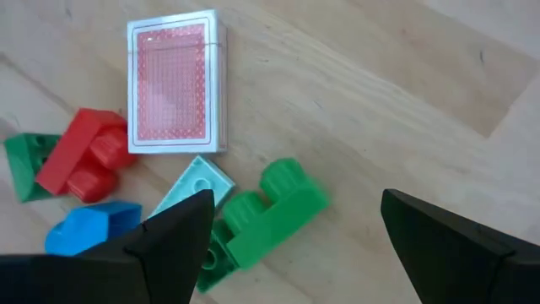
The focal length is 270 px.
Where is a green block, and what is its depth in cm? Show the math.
Pixel: (29, 147)
Opposite edges: (32, 133), (32, 199)
Apparent size = 199 - 133 = 66 px
Actual size ≈ 4.7 cm
Distance from the camera = focal length · actual size / apparent size = 270 · 4.7 / 66 = 19.2 cm
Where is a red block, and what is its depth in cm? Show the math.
Pixel: (89, 154)
Opposite edges: (70, 192), (119, 116)
Apparent size = √((119 - 70)² + (192 - 116)²) = 90 px
Actual size ≈ 6.2 cm
Distance from the camera = focal length · actual size / apparent size = 270 · 6.2 / 90 = 18.6 cm
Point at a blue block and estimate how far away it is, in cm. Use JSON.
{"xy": [94, 223], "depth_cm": 17.7}
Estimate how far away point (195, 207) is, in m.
0.086
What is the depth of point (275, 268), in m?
0.181
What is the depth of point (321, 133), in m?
0.173
